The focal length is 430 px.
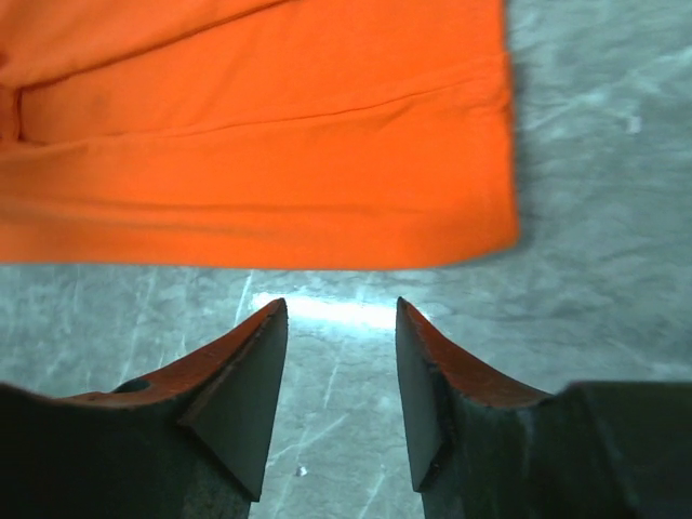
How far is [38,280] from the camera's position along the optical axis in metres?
0.36

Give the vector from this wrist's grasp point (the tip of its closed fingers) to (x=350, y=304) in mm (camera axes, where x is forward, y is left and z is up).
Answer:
(94, -3, -9)

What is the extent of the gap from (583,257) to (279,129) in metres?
0.17

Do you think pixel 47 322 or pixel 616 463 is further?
pixel 47 322

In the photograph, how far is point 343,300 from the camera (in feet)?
0.81

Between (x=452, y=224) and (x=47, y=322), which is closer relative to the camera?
(x=452, y=224)

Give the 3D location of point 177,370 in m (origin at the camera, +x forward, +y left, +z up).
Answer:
(0.086, 0.036, -0.023)

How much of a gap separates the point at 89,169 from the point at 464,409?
1.117 ft

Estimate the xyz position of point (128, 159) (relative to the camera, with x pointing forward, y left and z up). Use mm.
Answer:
(294, 158, 68)

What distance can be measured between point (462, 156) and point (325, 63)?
93 mm

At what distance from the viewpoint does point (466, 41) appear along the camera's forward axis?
0.653ft

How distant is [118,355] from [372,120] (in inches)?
10.56

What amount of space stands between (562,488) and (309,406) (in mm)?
243

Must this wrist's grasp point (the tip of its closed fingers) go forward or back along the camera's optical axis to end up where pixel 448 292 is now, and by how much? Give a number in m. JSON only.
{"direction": "forward", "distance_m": 0.071}

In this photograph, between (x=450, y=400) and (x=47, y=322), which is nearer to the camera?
(x=450, y=400)

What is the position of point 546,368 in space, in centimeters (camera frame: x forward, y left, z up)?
(20.5, -9.3, -5.4)

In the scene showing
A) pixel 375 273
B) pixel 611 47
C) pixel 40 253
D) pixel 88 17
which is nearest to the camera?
pixel 611 47

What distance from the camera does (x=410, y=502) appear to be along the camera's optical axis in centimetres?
24.2

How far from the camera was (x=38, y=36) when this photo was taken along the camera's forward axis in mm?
315

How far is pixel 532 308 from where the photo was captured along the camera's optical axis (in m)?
0.20

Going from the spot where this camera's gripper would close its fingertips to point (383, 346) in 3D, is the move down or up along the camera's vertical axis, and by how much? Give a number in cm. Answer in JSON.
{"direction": "down", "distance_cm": 3.2}

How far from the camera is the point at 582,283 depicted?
195 millimetres

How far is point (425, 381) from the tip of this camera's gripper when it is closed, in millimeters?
71

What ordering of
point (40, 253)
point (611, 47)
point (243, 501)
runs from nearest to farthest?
point (243, 501) < point (611, 47) < point (40, 253)

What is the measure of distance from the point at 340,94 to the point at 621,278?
0.540ft

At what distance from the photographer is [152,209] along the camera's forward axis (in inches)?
11.37

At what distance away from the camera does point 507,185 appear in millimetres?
188
